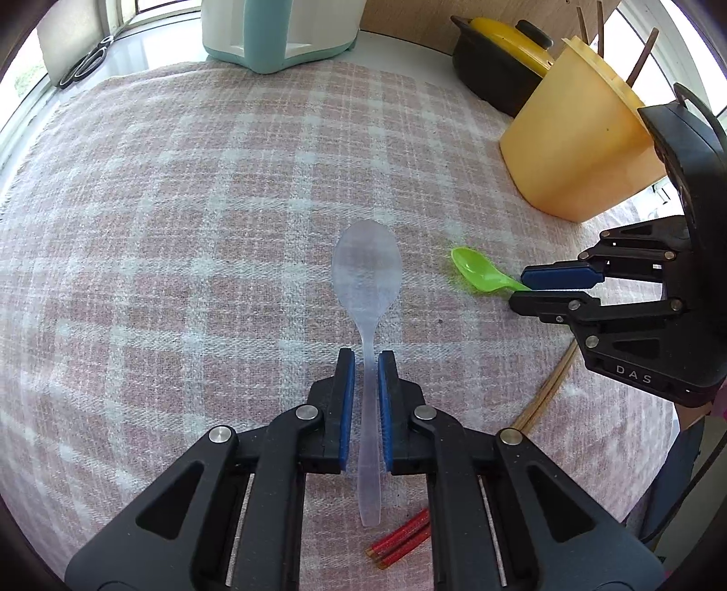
What's the spatial distance between pixel 131,197 and the pink plaid cloth at 181,227?
A. 0.030 meters B. 0.018 meters C. 0.051 meters D. 0.011 meters
-> C
From the camera, how far is the pink plaid cloth at 181,227?
A. 0.336 meters B. 0.208 meters C. 0.129 meters D. 0.080 meters
-> C
how far away is pixel 473,321 from the camera in this shot
A. 0.096 meters B. 0.157 meters
-> B
